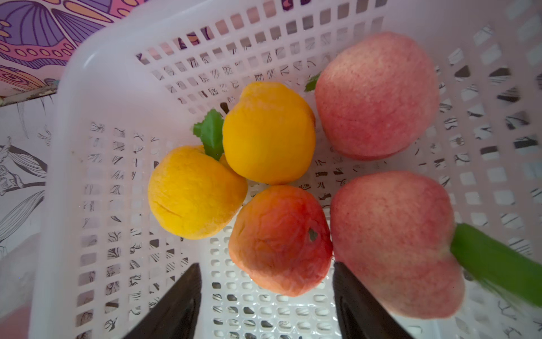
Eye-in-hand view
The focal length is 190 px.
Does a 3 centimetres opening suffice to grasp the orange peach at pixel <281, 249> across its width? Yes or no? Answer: No
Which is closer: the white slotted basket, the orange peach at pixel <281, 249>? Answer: The orange peach
